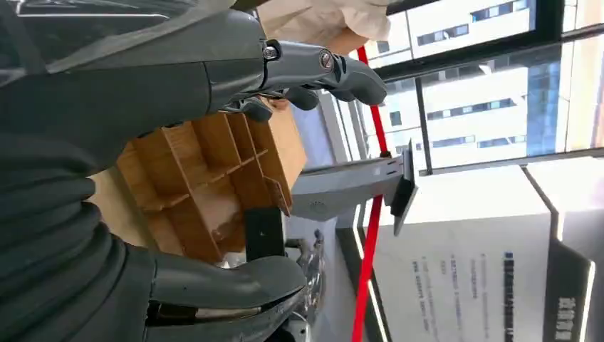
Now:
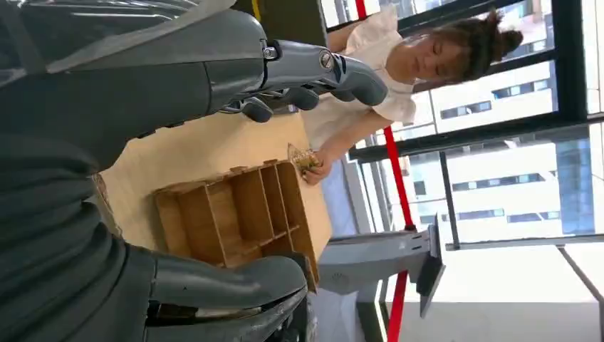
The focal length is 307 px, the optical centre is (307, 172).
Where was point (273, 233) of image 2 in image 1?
[240, 160]
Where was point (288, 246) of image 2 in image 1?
[257, 171]
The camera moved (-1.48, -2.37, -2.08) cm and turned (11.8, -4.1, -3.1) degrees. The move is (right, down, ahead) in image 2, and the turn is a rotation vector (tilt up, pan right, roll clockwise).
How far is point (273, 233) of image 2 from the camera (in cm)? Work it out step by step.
Same point in image 1: (240, 160)
Lens distortion: small
With the camera's turn undone = (240, 160) rotated by (-11.8, 4.1, 3.1) degrees = (261, 220)
Shift in y = 220 − 233 = -13 px
Pixels from centre = 220 − 172 = 48 px
Depth = (focal length × move down − pixels from centre × move ahead) ÷ shift = (307 × (-2.37) − 48 × (-2.08)) ÷ (-13) = (-727.59 − (-99.84)) ÷ (-13) = -627.75 ÷ (-13) = 48.3 cm
